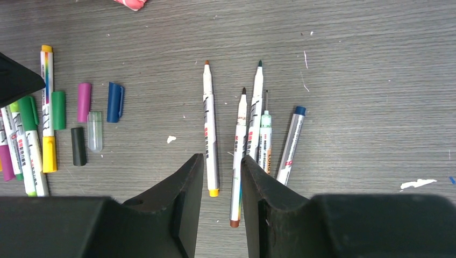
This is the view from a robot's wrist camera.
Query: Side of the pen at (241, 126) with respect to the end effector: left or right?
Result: Right
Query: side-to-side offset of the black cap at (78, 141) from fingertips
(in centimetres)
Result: Left by 15 cm
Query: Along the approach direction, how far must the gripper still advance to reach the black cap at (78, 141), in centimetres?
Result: Roughly 7 cm
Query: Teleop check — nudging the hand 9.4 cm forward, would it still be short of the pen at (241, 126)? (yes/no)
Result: No
